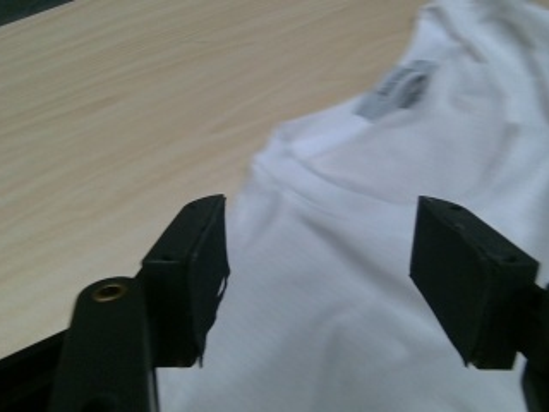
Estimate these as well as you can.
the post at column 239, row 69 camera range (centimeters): not in frame
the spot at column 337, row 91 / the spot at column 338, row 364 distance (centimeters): 15.2
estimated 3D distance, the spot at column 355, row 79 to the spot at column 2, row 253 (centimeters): 21.2
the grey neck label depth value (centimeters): 21.9
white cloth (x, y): column 337, row 258
